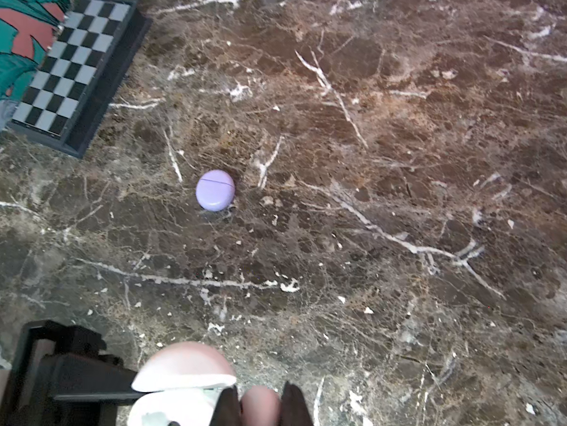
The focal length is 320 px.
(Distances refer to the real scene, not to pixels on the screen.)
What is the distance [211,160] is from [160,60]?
200 millimetres

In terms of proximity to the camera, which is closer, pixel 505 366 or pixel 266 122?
pixel 505 366

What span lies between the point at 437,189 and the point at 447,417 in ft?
0.688

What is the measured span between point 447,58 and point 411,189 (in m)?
0.166

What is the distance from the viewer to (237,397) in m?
0.085

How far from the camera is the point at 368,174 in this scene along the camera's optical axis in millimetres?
389

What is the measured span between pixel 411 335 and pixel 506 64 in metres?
0.311

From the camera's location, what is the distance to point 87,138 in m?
0.473

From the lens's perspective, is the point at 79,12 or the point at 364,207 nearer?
the point at 364,207

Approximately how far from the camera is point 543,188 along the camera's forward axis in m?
0.355

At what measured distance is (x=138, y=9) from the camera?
54.3cm

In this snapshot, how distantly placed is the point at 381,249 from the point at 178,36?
17.01 inches

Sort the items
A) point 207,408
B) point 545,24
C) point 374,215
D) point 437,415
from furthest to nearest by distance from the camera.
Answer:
point 545,24 → point 374,215 → point 437,415 → point 207,408

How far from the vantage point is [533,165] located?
36.3cm

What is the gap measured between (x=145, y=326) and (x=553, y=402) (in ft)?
1.345

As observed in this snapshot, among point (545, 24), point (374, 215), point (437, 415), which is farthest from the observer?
point (545, 24)

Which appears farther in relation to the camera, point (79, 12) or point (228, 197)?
point (79, 12)

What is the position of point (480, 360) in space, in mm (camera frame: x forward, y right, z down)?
(318, 182, 129)

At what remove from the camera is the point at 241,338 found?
35.7 cm

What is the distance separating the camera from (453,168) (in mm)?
375

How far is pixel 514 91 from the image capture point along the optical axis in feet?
1.280

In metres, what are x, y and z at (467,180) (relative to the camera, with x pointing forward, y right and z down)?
(0.369, 0.196, -0.032)

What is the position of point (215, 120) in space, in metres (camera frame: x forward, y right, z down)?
(0.448, -0.097, -0.120)
